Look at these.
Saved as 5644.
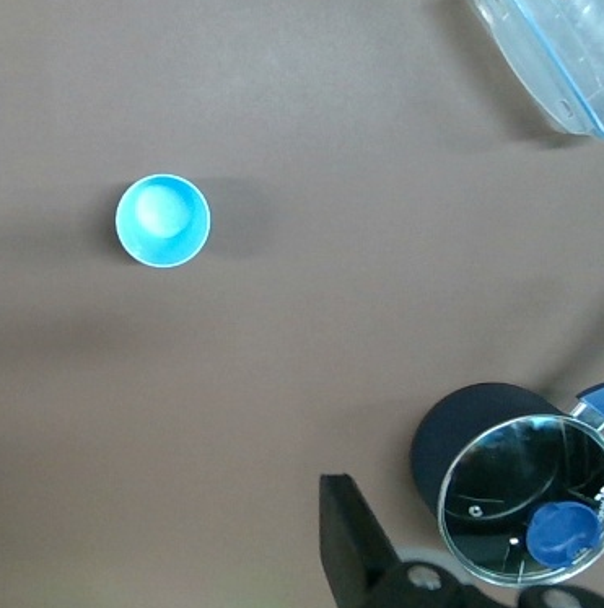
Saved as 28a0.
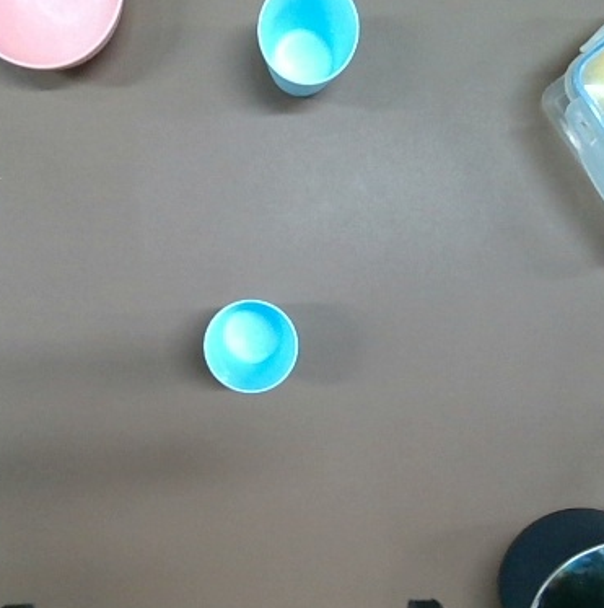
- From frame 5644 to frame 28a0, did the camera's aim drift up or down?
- up
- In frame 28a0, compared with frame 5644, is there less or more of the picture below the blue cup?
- less
